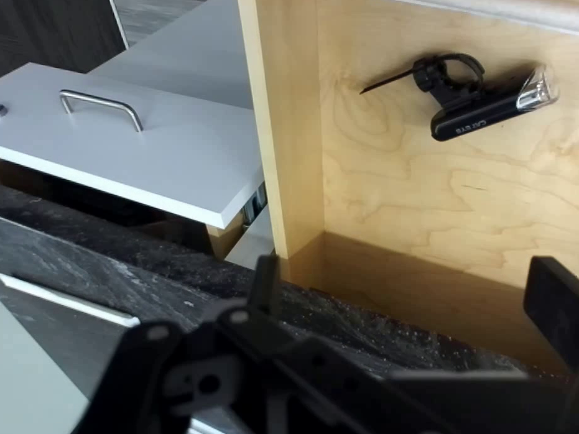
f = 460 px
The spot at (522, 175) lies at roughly 14.1 inches from the camera.
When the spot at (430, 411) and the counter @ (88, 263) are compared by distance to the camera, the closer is the spot at (430, 411).
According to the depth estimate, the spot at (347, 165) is 17.3 inches from the camera.
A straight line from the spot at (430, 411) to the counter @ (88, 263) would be 18.2 inches long.
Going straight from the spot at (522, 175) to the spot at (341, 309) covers 7.2 inches.
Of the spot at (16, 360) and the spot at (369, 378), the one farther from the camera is the spot at (16, 360).
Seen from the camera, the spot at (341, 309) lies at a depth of 14.6 inches.
